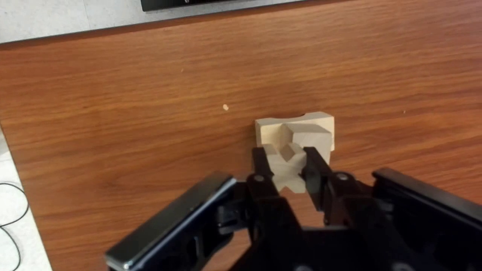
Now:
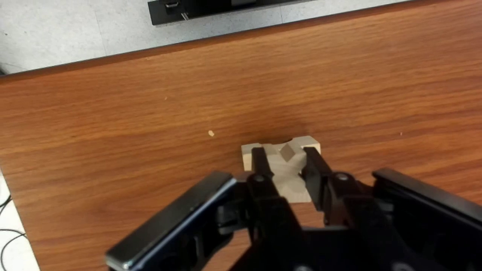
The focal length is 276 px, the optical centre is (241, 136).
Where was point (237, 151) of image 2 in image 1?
[251, 126]
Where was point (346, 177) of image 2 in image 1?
on the gripper
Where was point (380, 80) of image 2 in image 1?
[388, 59]
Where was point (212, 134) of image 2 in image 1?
[226, 108]
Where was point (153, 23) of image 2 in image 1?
[143, 10]
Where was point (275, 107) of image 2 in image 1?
[289, 82]
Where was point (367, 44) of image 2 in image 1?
[377, 24]
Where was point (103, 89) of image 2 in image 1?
[119, 59]
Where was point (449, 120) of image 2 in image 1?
[447, 99]
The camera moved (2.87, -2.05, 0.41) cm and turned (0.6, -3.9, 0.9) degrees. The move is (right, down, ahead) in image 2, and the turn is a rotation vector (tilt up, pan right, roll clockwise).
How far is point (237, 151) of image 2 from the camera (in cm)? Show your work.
In image 1: (251, 126)
Lens distortion: small
Corrected for the turn = (251, 126) rotated by (-0.6, 3.9, -0.9) degrees = (270, 129)
Shift in x = 270 - 237 = 33 px
Pixels from centre = 270 - 241 = 29 px
Depth = (focal length × move right - pixels from centre × move ahead) / shift = (276 × 2.87 - 29 × 0.41) / 33 = (792.12 - 11.89) / 33 = 780.23 / 33 = 23.6 cm
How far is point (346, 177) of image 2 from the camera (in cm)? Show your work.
In image 1: it moves with the camera, so can't triangulate
Estimated depth ≈ 12.8 cm
